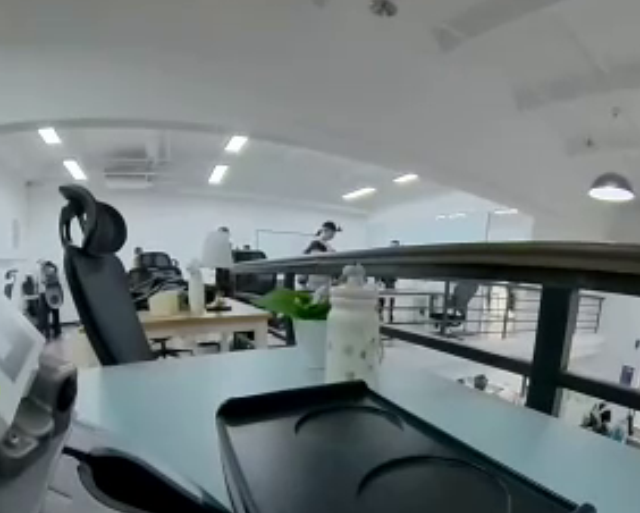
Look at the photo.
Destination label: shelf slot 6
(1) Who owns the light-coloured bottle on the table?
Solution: The photo doesn't show who owns the bottle, so I can't tell.
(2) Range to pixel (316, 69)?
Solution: About 344 cm.
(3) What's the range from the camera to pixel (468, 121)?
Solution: About 409 cm.
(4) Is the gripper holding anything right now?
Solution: No, the gripper doesn't appear to be holding anything.
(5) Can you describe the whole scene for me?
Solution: This is a bright, white-walled office with ceiling lights, desks and black office chairs. In front is a pale blue-green tabletop with a black tray, a light-coloured bottle and a green-leaved plant on it, next to a dark railing. A person can be seen further back in the room.
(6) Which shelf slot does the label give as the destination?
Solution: The label gives shelf slot 6.
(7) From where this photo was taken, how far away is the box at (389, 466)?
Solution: About 18 cm.
